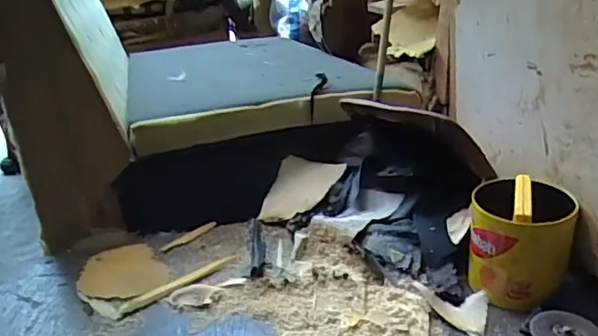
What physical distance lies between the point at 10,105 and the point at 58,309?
15.64 inches

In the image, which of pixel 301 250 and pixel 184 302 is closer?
pixel 184 302

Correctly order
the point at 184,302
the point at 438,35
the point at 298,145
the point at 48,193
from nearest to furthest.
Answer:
the point at 184,302, the point at 48,193, the point at 298,145, the point at 438,35

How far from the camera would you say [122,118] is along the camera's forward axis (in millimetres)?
1133

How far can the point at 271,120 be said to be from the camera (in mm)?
1208

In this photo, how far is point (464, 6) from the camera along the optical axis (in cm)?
106.2

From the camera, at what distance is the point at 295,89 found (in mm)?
1336

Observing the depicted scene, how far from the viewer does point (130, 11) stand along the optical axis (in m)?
2.136

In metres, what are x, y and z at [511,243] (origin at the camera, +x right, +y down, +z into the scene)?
(0.310, 0.110, 0.791)

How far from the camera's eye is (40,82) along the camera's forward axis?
101.7 cm

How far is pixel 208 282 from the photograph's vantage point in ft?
3.159

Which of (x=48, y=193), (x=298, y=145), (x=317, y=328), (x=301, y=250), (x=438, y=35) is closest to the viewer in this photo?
(x=317, y=328)

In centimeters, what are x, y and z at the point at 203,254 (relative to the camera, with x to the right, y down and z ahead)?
(-18.4, 16.6, 104.3)

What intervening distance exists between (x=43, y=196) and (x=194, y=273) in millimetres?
388

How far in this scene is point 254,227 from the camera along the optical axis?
1121mm

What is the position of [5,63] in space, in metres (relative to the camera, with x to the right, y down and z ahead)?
(-0.525, -0.188, 0.970)

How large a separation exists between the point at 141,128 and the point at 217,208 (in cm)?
28.9

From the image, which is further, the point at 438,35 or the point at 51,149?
the point at 438,35

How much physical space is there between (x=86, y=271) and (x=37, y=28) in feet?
1.487

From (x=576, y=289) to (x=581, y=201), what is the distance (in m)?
0.132

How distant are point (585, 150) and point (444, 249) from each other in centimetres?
26.6

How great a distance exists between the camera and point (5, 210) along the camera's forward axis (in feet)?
5.317

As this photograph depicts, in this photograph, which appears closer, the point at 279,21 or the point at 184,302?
the point at 184,302
